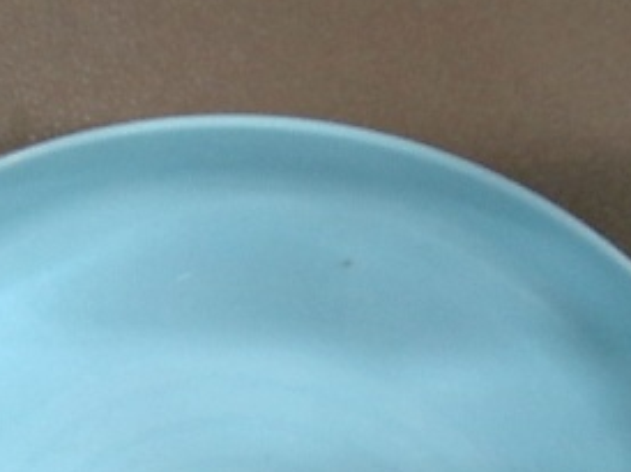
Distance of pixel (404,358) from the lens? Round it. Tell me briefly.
Maybe 14 cm.
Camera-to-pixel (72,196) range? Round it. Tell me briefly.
Roughly 13 cm from the viewpoint.
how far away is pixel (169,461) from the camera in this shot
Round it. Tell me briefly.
14 cm.
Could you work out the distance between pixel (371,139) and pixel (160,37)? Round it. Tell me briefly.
It comes to 4 cm.
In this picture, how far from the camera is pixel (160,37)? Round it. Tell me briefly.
Maybe 14 cm.
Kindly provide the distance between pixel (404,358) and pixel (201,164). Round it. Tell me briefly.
Looks like 4 cm.
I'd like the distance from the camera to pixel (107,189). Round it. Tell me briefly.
Depth: 13 cm.
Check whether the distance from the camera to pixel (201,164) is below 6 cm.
no
